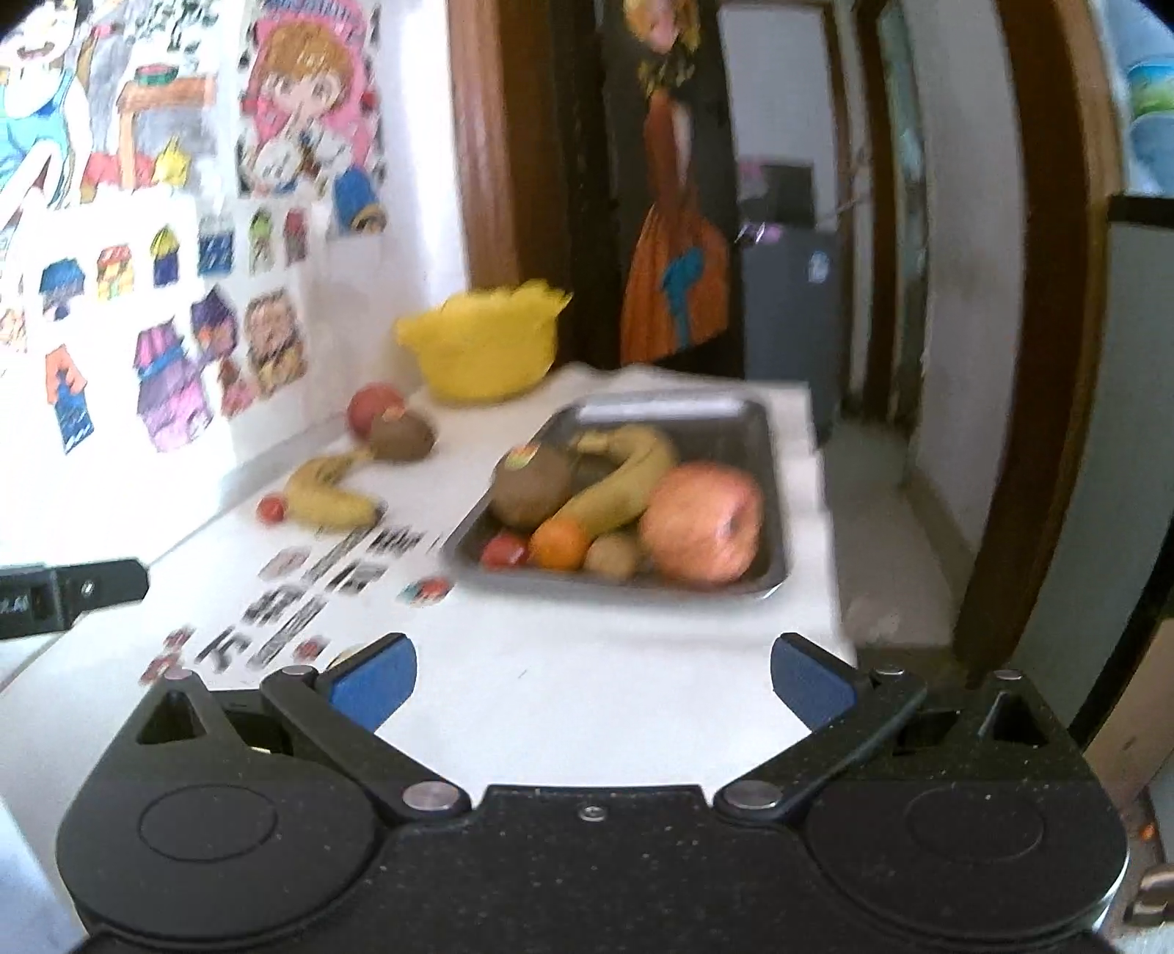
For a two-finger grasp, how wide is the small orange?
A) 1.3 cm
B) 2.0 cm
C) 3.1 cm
C
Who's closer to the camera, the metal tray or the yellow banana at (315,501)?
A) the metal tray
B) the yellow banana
B
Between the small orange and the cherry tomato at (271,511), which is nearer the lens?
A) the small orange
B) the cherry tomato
A
